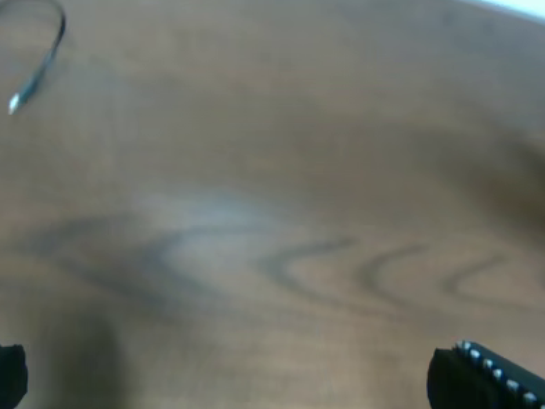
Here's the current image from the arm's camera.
Query: Compute the depth of the point at 51,4 in camera coordinates. [millimetres]
Result: about 488 millimeters
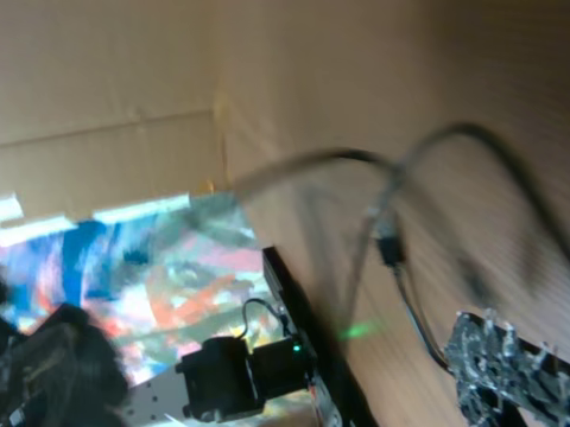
Query: Compute the depth of the point at 156,96 in camera coordinates. [millimetres]
Result: about 800 millimeters
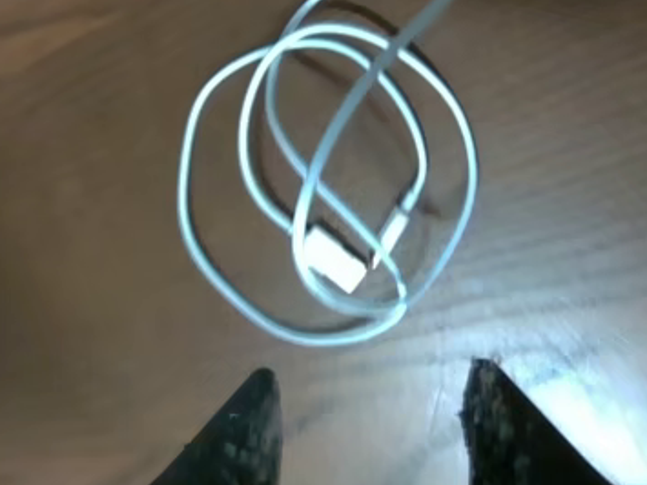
Query: Compute the depth of the point at 365,321 in camera coordinates. [millimetres]
Result: about 238 millimeters
